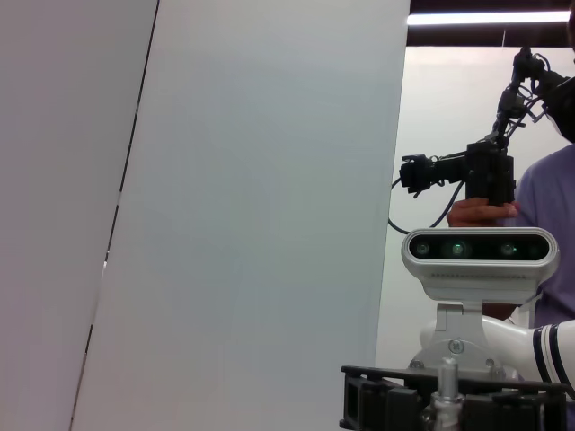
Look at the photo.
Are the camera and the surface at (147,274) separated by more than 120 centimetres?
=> No.
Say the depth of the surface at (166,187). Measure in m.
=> 0.820
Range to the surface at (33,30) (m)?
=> 0.605
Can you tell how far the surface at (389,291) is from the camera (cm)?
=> 240.6
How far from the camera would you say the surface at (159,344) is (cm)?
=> 77.2
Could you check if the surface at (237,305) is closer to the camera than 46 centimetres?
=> No.
